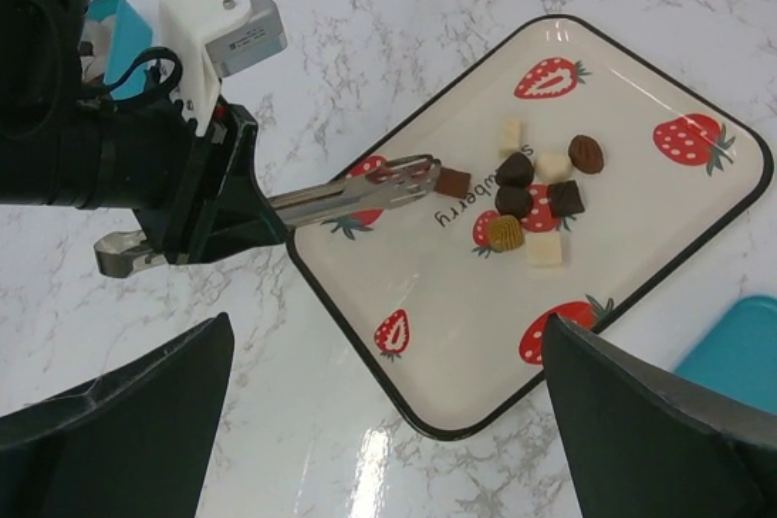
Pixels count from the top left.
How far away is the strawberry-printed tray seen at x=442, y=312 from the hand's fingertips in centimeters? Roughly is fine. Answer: 32
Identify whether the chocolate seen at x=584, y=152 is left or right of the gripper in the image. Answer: right
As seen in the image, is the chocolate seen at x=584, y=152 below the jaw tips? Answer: no
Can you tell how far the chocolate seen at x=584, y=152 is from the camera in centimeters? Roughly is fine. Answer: 47
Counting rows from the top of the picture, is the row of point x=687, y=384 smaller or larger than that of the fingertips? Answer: larger
